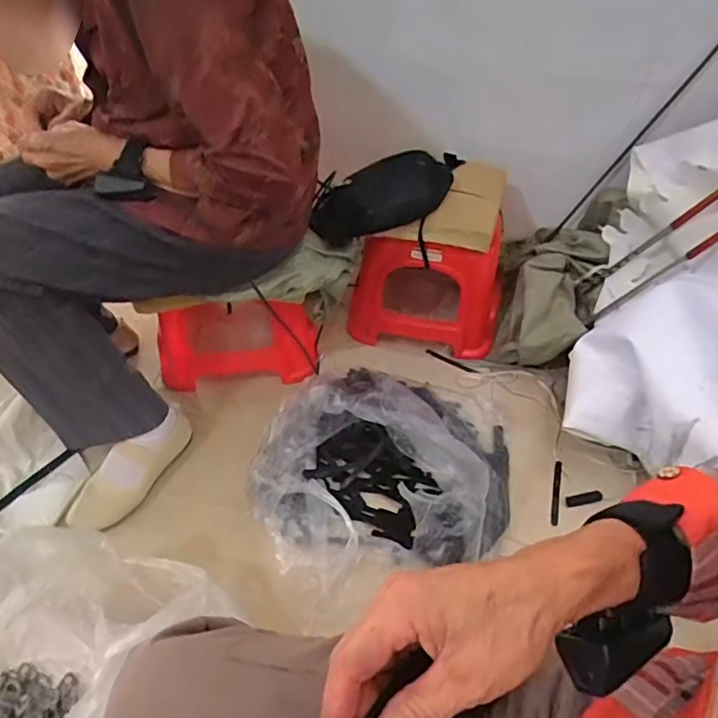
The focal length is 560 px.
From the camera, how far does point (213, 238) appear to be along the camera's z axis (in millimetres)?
758

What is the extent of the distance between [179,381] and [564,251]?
86.8 cm

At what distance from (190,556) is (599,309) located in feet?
2.964

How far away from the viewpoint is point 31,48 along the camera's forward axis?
119.0 centimetres

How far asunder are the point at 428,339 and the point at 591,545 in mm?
921

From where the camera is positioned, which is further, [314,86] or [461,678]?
[314,86]

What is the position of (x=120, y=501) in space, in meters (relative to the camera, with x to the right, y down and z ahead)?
(-0.378, 0.226, 0.886)

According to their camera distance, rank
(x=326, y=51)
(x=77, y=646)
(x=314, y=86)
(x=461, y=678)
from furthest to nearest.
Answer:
(x=314, y=86) > (x=326, y=51) > (x=77, y=646) > (x=461, y=678)

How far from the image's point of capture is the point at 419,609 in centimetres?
24.5

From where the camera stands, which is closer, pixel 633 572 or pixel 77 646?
pixel 633 572

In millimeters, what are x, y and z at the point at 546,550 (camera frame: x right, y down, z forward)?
(92, 94, 275)

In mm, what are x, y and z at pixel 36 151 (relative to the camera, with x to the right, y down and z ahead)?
(-433, -278, 749)

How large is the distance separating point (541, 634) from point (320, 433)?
719 millimetres

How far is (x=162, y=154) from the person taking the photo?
0.736 meters

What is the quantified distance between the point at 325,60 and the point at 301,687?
3.379 ft

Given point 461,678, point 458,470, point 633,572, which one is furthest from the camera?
point 458,470

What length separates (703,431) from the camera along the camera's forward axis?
33.36 inches

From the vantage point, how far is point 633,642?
304mm

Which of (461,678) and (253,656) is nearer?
(461,678)

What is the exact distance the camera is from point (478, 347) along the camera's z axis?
119.0 centimetres

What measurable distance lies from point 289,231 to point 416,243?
29.0cm

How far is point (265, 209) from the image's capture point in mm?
757

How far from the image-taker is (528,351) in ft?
3.812
